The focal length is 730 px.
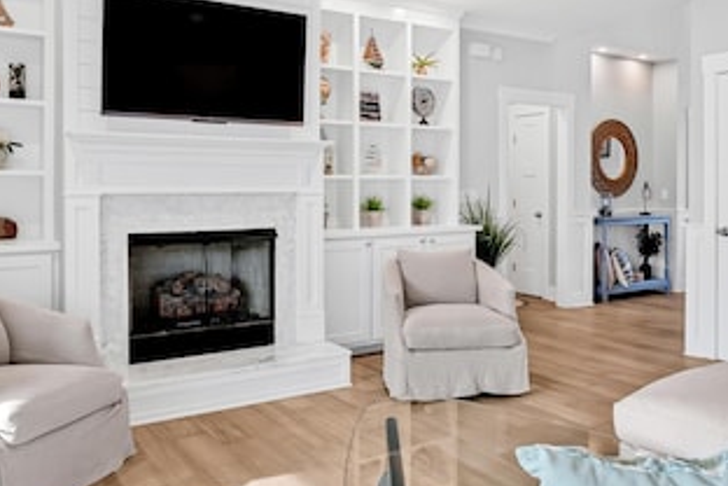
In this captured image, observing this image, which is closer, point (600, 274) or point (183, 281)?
point (183, 281)

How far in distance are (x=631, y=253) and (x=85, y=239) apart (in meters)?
6.09

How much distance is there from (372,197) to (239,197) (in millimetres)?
1435

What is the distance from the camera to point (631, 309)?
6942 mm

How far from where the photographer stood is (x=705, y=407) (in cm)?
234

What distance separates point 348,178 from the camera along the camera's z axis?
5355mm

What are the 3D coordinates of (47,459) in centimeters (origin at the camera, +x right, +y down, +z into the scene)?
(-113, 77, 279)

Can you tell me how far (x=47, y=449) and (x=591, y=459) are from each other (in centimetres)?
231

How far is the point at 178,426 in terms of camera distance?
3796 millimetres

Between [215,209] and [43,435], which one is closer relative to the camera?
[43,435]

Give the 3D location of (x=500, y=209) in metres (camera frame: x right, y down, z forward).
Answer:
(1.22, -0.31, 6.44)

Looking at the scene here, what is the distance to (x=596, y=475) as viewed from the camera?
1.01m

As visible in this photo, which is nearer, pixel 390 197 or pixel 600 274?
pixel 390 197

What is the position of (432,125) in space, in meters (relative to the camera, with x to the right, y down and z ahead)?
(0.57, -0.96, 5.87)

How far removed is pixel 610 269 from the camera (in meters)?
7.54

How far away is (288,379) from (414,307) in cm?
84

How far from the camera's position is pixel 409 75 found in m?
5.48

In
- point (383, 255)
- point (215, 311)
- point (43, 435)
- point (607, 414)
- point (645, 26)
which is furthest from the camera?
point (645, 26)

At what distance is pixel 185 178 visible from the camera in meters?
4.19

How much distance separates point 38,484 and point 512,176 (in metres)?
5.92

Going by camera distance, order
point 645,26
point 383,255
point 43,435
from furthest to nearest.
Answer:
point 645,26, point 383,255, point 43,435

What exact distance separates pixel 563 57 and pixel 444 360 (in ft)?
12.6

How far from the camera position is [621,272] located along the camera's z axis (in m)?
7.66
